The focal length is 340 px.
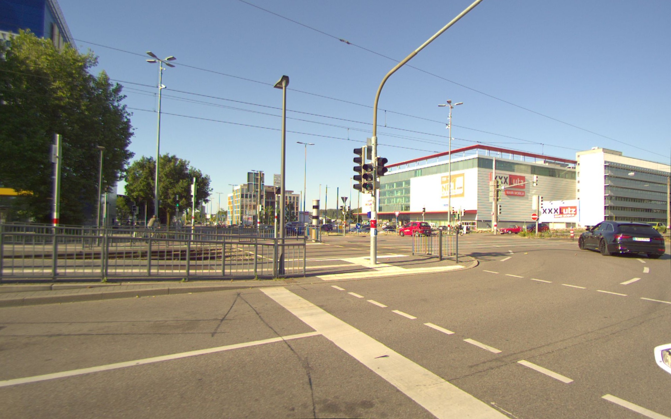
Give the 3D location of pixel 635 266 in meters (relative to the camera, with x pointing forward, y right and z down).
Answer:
(10.63, 9.19, 1.62)

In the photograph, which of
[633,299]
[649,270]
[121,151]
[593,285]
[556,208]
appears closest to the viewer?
[633,299]

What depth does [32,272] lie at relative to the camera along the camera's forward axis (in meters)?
6.51

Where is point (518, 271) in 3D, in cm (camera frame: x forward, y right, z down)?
(938, 491, 157)

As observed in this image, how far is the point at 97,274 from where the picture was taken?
626 centimetres

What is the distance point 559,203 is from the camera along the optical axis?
71369mm

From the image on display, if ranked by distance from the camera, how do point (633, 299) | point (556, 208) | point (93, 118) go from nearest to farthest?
point (633, 299) < point (93, 118) < point (556, 208)

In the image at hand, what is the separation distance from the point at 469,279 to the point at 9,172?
33.7 meters

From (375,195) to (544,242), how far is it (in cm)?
1408

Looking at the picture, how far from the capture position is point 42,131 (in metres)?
29.1

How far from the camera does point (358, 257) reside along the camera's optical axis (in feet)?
37.2

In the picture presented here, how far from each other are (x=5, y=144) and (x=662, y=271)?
3710cm

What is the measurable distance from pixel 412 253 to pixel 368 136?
15.0 ft

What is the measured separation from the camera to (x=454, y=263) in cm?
1057

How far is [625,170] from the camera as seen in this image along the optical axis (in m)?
48.9

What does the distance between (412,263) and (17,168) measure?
32562 millimetres

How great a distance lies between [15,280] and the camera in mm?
5885

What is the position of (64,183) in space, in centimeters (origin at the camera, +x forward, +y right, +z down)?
(2793, -2219, -222)

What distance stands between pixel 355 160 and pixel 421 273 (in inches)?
153

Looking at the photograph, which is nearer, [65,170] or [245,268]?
[245,268]

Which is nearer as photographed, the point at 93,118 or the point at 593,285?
the point at 593,285

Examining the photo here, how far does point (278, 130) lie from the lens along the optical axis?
26.9 feet

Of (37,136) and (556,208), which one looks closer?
(37,136)
